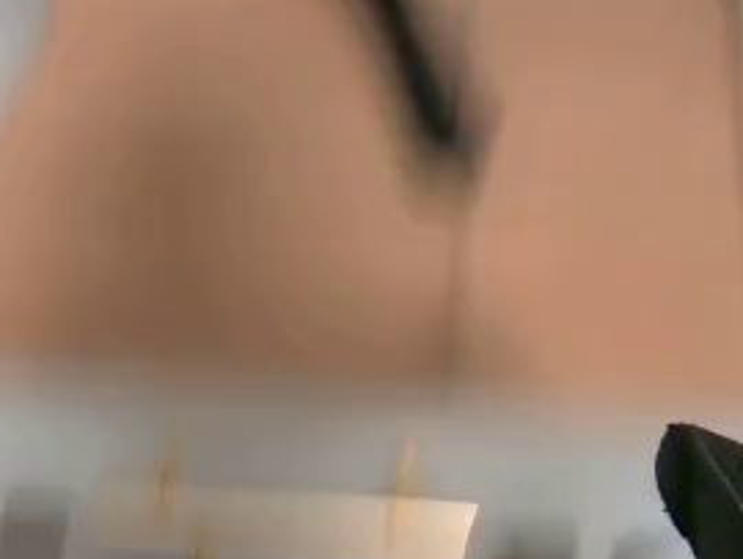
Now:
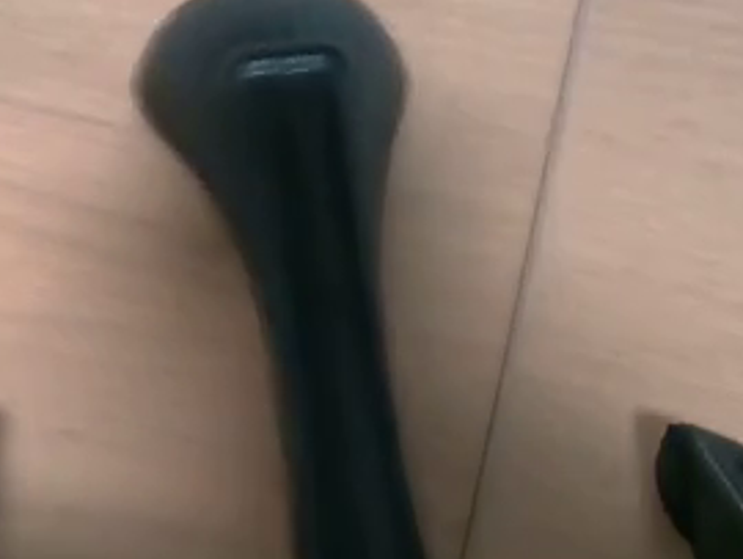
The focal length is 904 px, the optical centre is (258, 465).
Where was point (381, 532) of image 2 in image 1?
[412, 76]
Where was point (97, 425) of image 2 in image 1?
[249, 71]
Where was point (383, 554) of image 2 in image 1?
[416, 85]
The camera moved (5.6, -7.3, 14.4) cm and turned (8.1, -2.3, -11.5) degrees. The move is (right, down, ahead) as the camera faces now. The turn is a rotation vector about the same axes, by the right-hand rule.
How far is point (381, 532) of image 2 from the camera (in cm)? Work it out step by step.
Match in image 1: (412, 76)
Lens distortion: small
Without the rotation = (412, 76) rotated by (-8.1, 2.3, 11.5) degrees = (501, 256)
Shift in y = 256 - 532 = -276 px
Pixels from centre = 256 - 465 = -209 px
Depth = (focal length * move down - pixels from centre * move ahead) / shift = (904 * (-7.3) - (-209) * 14.4) / (-276) = (-6599.2 - (-3009.6)) / (-276) = -3589.6 / (-276) = 13.0 cm
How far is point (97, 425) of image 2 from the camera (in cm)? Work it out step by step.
Match in image 1: (249, 71)
Lens distortion: small
Without the rotation = (249, 71) rotated by (-8.1, 2.3, 11.5) degrees = (347, 223)
Shift in x = 347 - 97 = 250 px
Pixels from centre = 347 - 258 = 89 px
Depth = (focal length * move right - pixels from centre * move ahead) / shift = (904 * 5.6 - 89 * 14.4) / 250 = (5062.4 - 1281.6) / 250 = 3780.8 / 250 = 15.1 cm
